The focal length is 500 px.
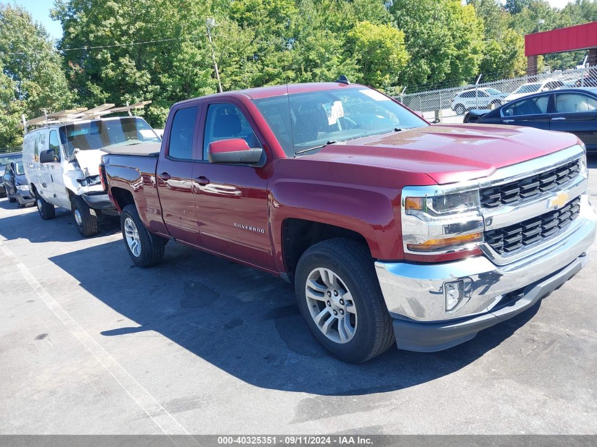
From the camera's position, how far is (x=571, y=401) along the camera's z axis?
2.92m

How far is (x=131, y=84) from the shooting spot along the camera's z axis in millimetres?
30438

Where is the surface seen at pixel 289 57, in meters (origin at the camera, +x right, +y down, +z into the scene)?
(-0.64, -12.24, 36.94)

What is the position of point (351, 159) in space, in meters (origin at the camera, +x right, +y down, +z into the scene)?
(0.36, -0.44, 3.48)

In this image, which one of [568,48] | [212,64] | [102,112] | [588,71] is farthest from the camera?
[568,48]

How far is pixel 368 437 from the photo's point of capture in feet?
9.39

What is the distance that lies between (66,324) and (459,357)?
153 inches

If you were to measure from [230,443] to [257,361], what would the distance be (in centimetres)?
96

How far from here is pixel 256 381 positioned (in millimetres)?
3619

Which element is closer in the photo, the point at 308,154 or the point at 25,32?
the point at 308,154

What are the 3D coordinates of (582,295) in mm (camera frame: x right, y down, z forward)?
(2395, 608, 4242)

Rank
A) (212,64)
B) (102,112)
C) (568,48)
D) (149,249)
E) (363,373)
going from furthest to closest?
1. (568,48)
2. (212,64)
3. (102,112)
4. (149,249)
5. (363,373)

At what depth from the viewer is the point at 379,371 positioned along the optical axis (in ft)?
11.6

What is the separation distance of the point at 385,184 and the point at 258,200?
4.36ft

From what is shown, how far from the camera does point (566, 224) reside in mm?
3557

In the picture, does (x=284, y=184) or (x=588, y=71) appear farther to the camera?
(x=588, y=71)

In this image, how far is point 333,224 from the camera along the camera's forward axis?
11.2 ft

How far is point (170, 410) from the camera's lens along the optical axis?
3.40 metres

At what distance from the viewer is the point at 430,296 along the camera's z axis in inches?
115

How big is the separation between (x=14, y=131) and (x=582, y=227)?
39.1 metres

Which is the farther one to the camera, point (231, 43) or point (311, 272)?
point (231, 43)

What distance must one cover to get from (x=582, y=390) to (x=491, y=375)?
20.5 inches

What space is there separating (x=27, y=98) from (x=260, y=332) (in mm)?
38453
